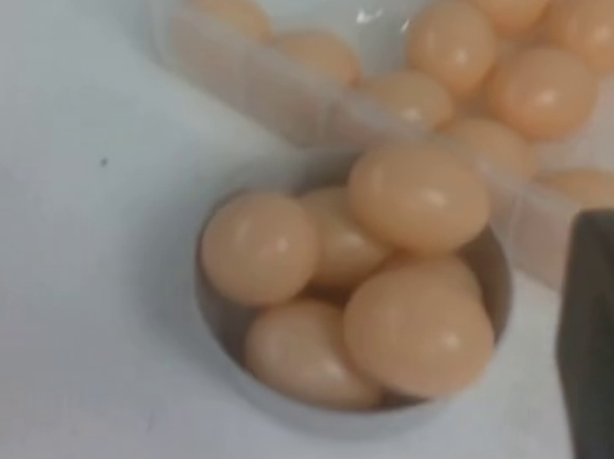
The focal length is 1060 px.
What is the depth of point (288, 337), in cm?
37.2
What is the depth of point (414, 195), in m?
0.377
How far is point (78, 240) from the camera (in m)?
0.466
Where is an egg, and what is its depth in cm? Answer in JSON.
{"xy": [293, 342], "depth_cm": 37.0}
